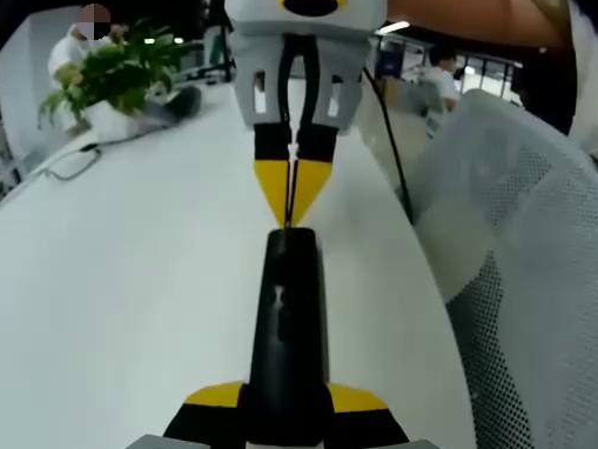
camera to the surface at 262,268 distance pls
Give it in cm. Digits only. 19.3
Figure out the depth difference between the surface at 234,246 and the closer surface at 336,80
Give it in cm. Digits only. 7.3
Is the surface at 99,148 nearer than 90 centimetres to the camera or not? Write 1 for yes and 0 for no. 1
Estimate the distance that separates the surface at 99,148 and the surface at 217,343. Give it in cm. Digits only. 66.3
